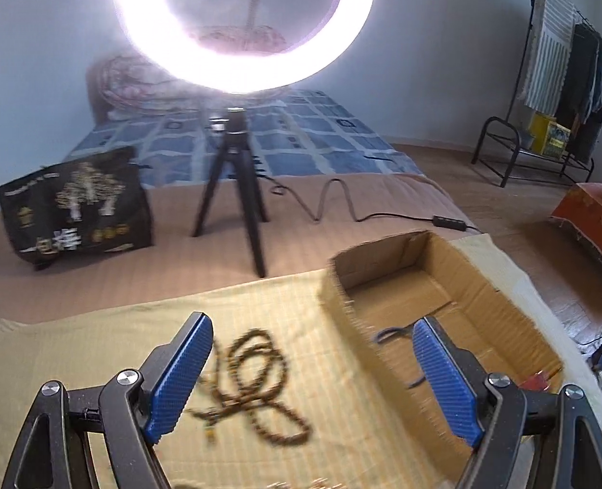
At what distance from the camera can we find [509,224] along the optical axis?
118.2cm

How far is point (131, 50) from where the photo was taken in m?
0.730

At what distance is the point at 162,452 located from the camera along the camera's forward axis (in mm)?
188

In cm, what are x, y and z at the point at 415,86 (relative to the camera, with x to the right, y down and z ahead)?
(70.7, -98.4, 156.3)

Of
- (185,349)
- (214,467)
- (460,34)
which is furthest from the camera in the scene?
(460,34)

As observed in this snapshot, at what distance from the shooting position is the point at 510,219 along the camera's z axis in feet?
3.984

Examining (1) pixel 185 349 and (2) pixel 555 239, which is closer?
(1) pixel 185 349

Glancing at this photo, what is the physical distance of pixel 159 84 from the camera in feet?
2.800

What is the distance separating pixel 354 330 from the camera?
0.831 feet

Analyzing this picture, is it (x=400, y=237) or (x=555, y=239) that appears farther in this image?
(x=555, y=239)

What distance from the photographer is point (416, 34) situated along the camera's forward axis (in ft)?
4.352

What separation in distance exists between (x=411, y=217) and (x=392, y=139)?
4.916ft

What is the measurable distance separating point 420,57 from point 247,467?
1960 mm

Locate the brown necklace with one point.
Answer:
(261, 388)

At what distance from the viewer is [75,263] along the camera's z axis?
1.109 ft

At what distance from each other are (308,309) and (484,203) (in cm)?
139.1

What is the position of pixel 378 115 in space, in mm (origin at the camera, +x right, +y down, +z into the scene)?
(473, -796, 1665)

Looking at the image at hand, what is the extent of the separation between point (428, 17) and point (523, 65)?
66.4 centimetres
